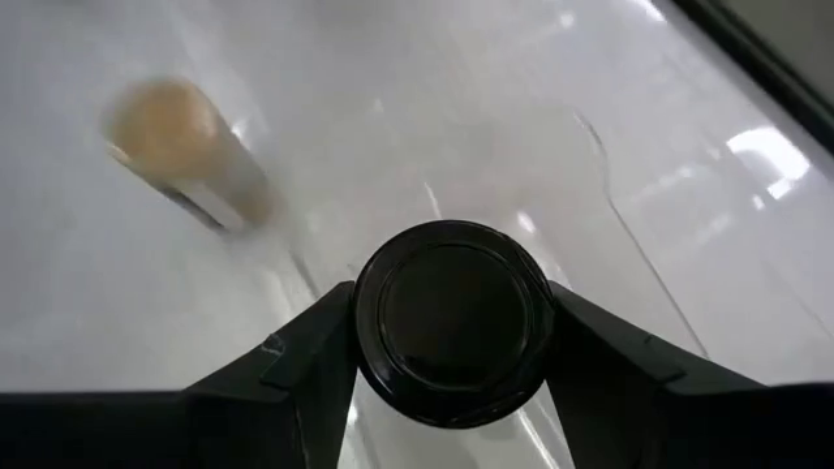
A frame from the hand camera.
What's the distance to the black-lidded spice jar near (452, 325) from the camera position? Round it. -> 3 in
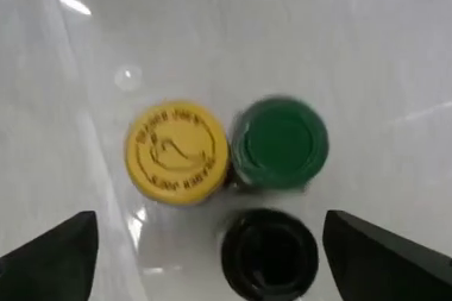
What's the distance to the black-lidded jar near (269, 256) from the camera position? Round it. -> 7 in
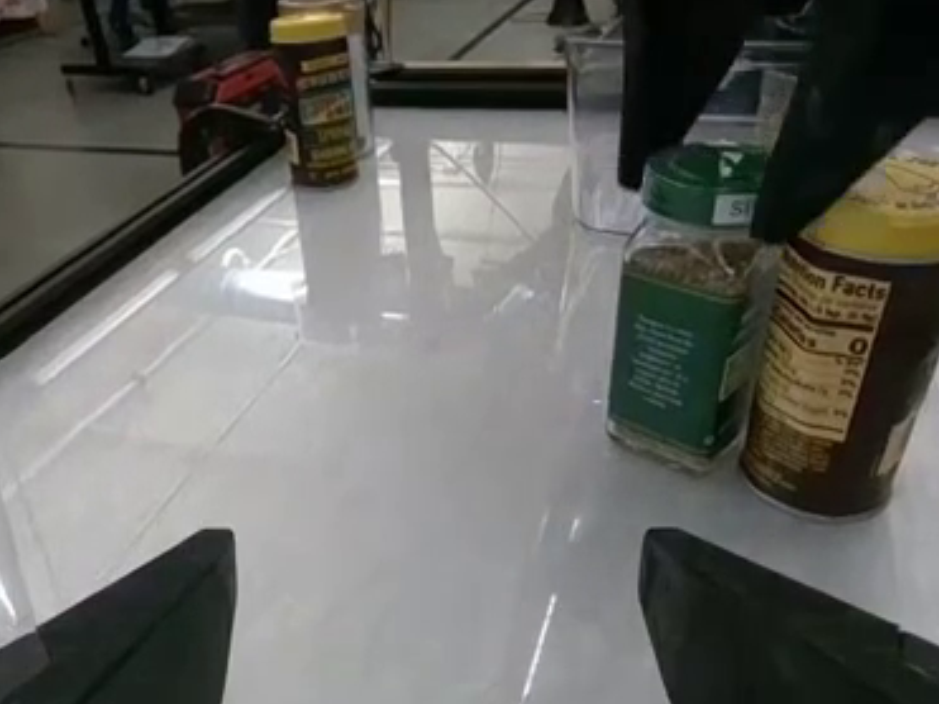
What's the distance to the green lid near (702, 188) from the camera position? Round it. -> 10 in
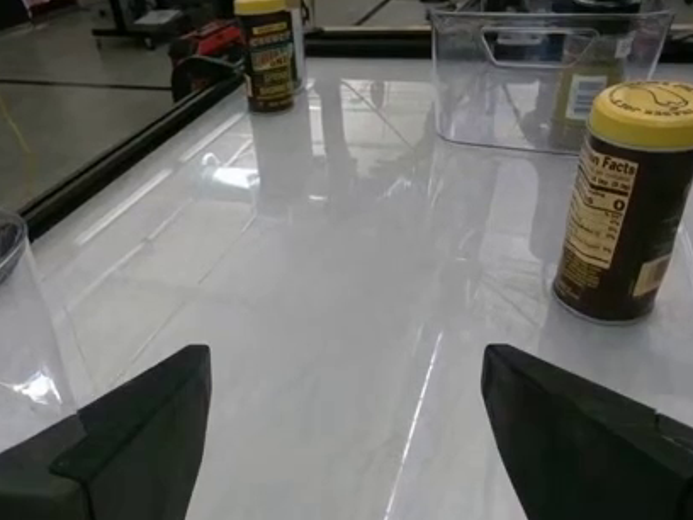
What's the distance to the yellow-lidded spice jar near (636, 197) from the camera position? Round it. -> 9 in
